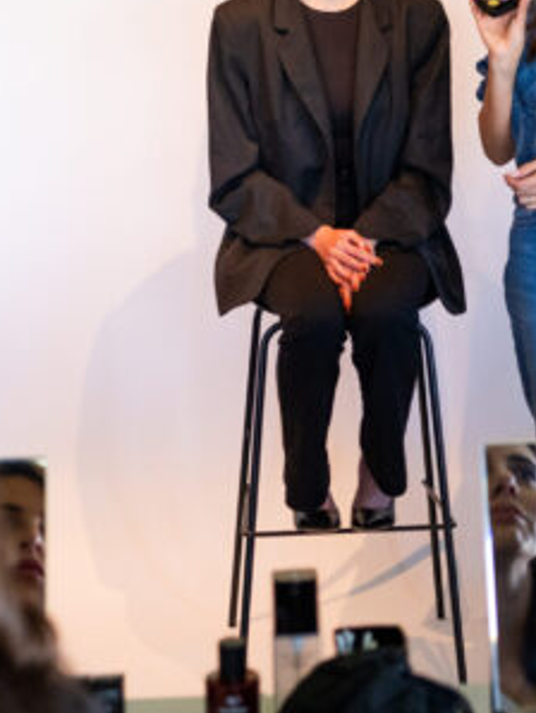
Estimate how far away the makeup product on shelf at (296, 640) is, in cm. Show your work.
Edge pixels: (276, 571), (278, 708)
Physical size ≈ 15.3 cm
Size in the image = sqrt((278 - 276)^2 + (708 - 571)^2) = 137 px
Focal length ≈ 1670 px
Distance = focal length * physical size / size in the image = 1670 * 15.3 / 137 = 186.5 cm
